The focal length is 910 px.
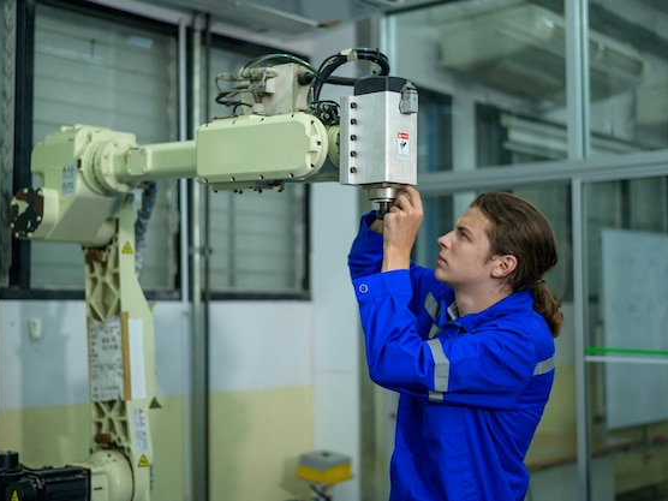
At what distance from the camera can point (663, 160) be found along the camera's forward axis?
346 cm

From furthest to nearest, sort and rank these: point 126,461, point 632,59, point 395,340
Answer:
point 632,59, point 126,461, point 395,340

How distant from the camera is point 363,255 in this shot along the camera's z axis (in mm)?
2439

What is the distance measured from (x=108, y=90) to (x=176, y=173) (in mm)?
1442

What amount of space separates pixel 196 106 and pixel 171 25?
14.5 inches

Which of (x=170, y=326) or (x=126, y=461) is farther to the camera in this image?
(x=170, y=326)

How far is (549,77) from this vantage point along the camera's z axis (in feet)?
13.1

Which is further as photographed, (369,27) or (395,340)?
(369,27)

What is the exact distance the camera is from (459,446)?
7.01 ft

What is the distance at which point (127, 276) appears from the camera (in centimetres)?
275

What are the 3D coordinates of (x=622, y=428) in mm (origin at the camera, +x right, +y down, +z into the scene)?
(1183, 728, 3701)

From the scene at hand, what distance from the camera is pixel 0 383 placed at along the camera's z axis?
330 centimetres

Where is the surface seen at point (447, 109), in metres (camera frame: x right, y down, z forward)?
(0.54, -0.67, 4.33)

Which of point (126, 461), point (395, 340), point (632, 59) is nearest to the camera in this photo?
point (395, 340)

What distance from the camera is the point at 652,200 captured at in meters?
3.61

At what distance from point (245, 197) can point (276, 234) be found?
279mm

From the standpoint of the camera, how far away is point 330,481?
411 cm

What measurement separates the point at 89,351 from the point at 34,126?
1.14 meters

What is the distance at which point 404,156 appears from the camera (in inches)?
82.0

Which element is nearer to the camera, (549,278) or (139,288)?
(139,288)

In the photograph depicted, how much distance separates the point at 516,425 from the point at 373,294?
490 mm

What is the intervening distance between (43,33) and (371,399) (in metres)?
2.17

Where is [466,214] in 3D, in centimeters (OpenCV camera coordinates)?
(33, -9, 228)
